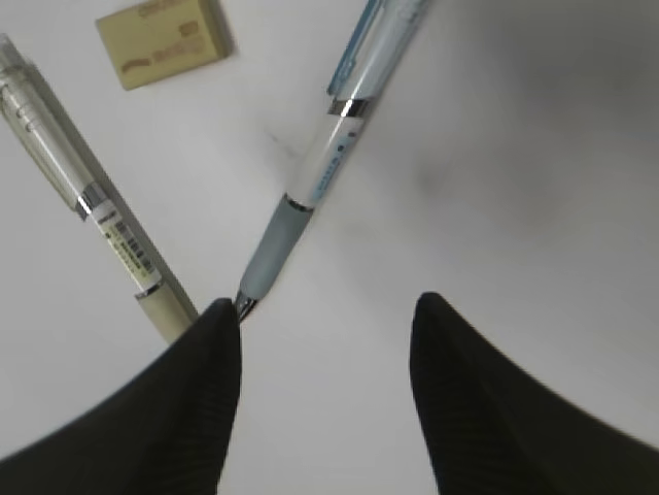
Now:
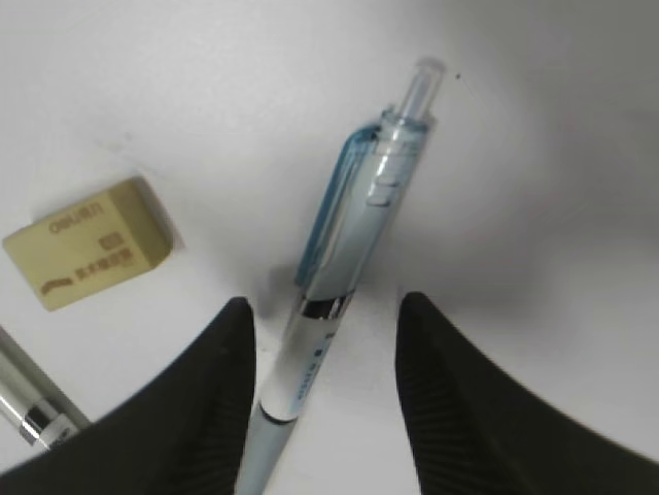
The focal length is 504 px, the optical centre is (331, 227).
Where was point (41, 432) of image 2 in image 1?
[93, 209]
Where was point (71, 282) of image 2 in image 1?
[149, 63]
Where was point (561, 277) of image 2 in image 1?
[532, 105]
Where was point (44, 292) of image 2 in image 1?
[124, 70]
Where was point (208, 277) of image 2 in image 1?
[255, 83]
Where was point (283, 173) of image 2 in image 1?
out of view
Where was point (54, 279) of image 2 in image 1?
[134, 59]
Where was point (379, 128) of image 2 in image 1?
out of view
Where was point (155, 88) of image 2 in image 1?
out of view
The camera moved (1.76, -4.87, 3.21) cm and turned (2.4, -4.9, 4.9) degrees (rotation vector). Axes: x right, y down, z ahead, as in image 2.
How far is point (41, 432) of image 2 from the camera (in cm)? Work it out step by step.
Same point in image 1: (93, 209)
Lens distortion: small
Without the rotation = (93, 209) rotated by (-2.4, 4.9, -4.9) degrees = (144, 248)
Disparity in y = 248 - 432 = -184 px
Pixels from centre = 248 - 227 = 21 px
Depth = (focal length · move down - pixels from centre · move ahead) / disparity = (504 · (-4.87) - 21 · 3.21) / (-184) = (-2454.48 - 67.41) / (-184) = -2521.89 / (-184) = 13.7 cm
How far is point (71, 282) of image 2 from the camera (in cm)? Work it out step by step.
Same point in image 1: (149, 63)
Lens distortion: small
Without the rotation = (149, 63) rotated by (-2.4, 4.9, -4.9) degrees = (186, 104)
Disparity in y = 104 - 282 = -178 px
Pixels from centre = 104 - 227 = -123 px
Depth = (focal length · move down - pixels from centre · move ahead) / disparity = (504 · (-4.87) - (-123) · 3.21) / (-178) = (-2454.48 - (-394.83)) / (-178) = -2059.65 / (-178) = 11.6 cm
